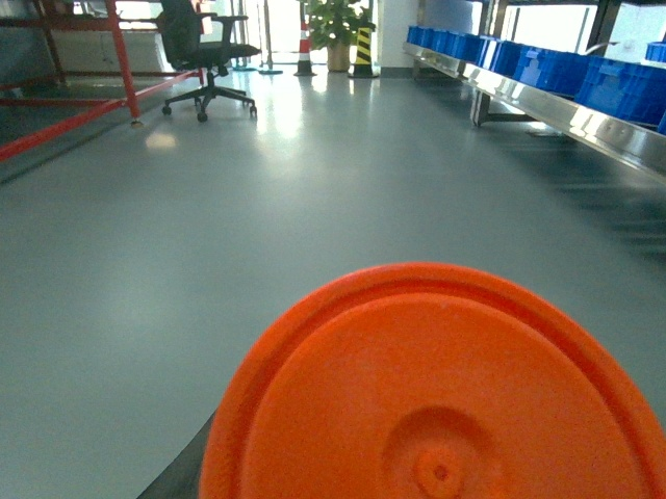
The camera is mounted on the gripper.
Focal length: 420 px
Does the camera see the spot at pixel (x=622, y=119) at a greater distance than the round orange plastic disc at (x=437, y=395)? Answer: Yes
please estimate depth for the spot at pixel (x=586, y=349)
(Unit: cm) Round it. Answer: Approx. 8 centimeters
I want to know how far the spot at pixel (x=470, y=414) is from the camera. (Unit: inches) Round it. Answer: Approx. 3 inches
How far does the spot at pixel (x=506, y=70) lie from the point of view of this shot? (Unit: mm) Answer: Approx. 2037 millimeters
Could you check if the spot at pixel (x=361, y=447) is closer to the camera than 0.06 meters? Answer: No
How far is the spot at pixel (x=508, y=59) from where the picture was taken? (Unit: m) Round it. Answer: Approx. 2.01 meters
